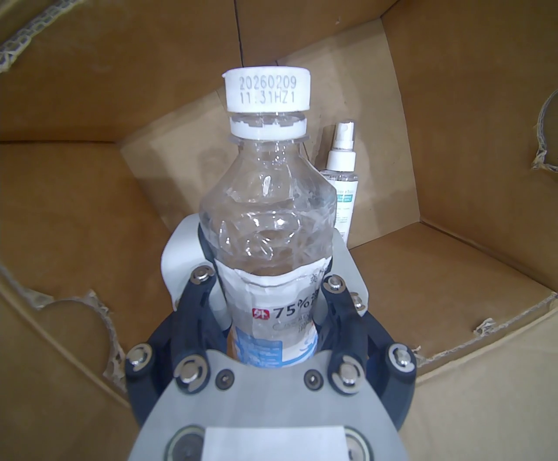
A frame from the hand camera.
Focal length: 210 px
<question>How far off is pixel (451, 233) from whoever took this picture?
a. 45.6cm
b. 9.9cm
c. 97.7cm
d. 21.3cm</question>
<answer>d</answer>
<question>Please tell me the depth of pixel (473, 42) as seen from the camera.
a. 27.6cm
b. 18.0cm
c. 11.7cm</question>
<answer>c</answer>
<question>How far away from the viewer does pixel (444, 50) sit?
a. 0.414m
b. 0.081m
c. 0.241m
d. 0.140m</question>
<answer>d</answer>
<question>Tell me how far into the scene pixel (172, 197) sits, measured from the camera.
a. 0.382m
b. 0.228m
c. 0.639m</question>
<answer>b</answer>
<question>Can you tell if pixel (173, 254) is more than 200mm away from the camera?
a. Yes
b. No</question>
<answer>b</answer>
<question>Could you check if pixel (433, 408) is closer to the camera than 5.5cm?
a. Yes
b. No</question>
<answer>b</answer>
